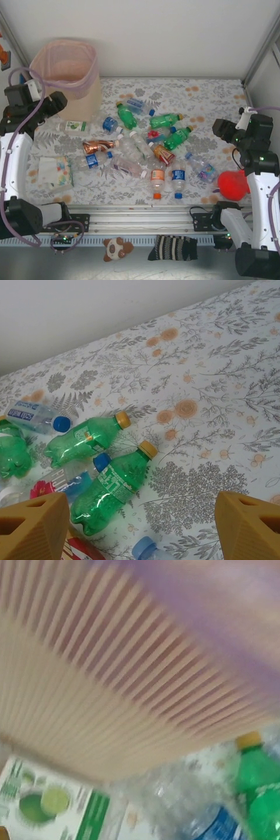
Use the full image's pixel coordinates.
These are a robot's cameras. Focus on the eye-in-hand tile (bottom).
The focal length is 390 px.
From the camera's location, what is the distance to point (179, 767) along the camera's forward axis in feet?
1.415

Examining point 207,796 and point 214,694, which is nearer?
point 214,694

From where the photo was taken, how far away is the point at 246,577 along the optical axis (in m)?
0.120

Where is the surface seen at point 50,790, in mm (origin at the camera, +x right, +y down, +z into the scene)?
(-74, 75, 326)

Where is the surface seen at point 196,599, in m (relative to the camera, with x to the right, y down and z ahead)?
(0.018, -0.033, 0.126)

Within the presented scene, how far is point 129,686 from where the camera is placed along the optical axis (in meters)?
0.189

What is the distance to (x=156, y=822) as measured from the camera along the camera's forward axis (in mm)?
396

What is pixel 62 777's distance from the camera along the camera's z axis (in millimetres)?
334

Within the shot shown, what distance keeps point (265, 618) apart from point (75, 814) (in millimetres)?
253

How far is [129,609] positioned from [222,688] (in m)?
0.051

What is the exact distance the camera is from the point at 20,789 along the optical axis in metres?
0.316

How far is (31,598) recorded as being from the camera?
17.3 cm

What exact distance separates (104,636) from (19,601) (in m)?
0.048

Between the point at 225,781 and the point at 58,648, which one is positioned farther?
the point at 225,781

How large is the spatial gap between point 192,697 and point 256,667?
4.0 centimetres

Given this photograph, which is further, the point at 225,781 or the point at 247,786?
the point at 225,781

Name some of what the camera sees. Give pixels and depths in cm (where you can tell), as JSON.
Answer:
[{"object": "blue-labelled clear bottle", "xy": [211, 837]}, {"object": "green bottle", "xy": [271, 807], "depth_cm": 40.0}, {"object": "lime-labelled bottle", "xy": [47, 807], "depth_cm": 32.0}]

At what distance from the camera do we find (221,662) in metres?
0.148
